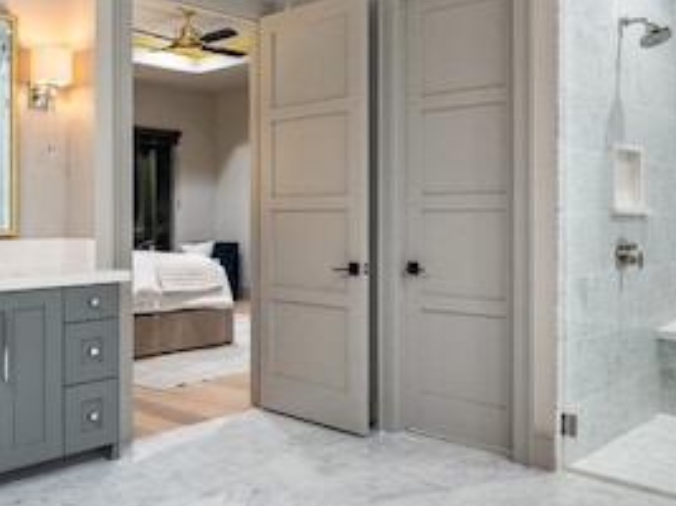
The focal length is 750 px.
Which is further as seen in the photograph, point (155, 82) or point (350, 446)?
point (155, 82)

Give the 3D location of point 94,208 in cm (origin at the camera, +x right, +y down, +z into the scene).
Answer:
(-120, -23, 389)

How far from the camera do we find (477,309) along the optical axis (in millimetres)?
3771

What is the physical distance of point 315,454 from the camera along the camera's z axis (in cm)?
381

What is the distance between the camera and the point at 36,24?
157 inches

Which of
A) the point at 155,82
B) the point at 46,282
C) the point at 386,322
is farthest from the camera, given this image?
the point at 155,82

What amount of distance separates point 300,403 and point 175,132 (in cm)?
670

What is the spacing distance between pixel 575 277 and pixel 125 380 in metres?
2.27

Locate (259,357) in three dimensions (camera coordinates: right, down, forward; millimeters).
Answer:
(-459, 631, 4689)

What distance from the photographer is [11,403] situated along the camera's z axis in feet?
11.2

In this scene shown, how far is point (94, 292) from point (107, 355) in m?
0.31

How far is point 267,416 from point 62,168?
181cm

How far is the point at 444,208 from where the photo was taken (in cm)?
389

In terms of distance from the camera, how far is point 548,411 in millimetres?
3452

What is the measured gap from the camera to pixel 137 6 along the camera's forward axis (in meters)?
6.18

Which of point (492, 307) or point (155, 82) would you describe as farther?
point (155, 82)

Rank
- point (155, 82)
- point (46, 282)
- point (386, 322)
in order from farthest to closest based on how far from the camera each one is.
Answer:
point (155, 82) → point (386, 322) → point (46, 282)

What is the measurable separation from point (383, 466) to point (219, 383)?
6.78 feet

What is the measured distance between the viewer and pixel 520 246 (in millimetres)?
3504

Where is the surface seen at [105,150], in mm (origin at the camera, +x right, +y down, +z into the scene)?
(-1167, -531, 3920)

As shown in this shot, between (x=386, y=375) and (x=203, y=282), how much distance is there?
111 inches

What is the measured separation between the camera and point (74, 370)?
3613 millimetres
